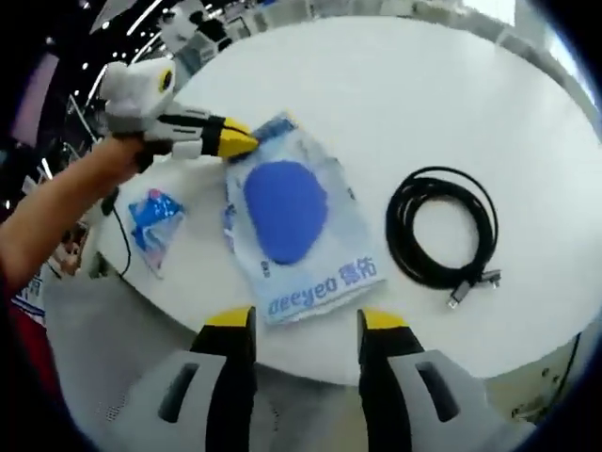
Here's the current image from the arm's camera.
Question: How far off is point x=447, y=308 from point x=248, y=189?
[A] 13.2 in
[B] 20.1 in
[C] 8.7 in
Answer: C

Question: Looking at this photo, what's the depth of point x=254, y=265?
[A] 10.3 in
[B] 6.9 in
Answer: B

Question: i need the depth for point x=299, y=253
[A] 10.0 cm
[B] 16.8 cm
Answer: B

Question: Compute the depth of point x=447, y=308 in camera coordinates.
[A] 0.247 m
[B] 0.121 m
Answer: B

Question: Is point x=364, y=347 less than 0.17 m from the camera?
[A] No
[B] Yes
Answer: B

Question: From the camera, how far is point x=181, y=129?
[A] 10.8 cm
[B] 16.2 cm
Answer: B

